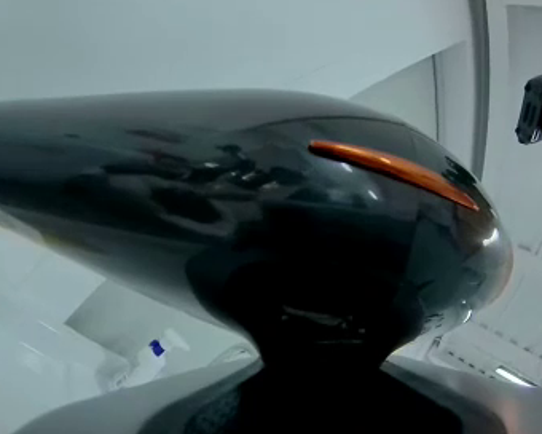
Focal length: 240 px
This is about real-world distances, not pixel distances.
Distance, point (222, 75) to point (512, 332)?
3857 millimetres
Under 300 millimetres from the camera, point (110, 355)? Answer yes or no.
no
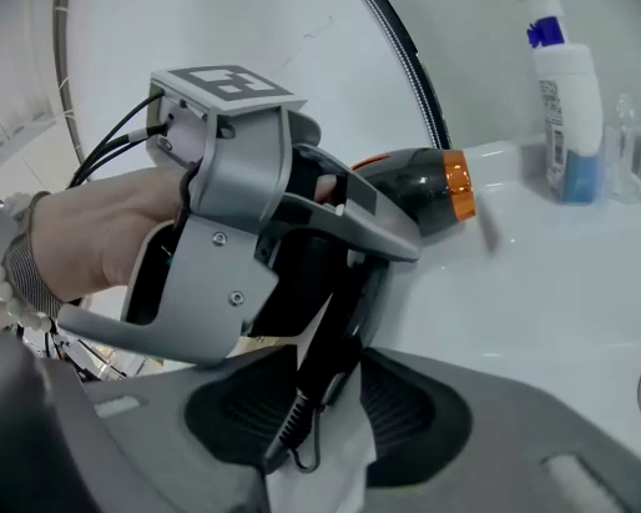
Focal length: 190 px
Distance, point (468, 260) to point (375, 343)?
104 millimetres
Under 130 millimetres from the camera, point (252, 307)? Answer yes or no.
yes
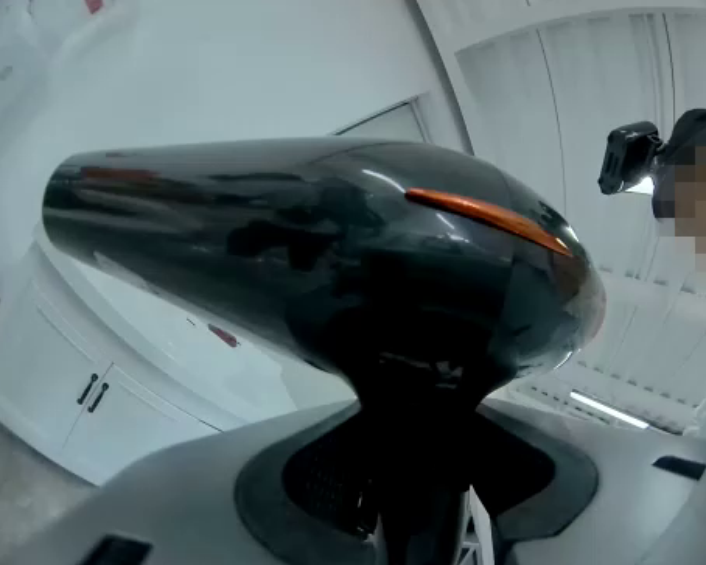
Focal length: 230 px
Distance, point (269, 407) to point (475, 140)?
2174 millimetres
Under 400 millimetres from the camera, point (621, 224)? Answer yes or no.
no
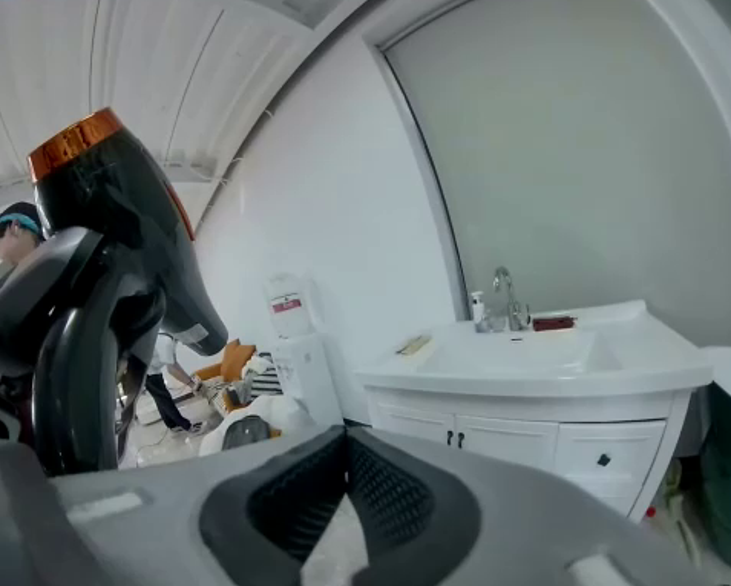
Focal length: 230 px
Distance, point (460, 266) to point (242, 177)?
2267 millimetres
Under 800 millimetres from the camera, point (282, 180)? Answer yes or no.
no
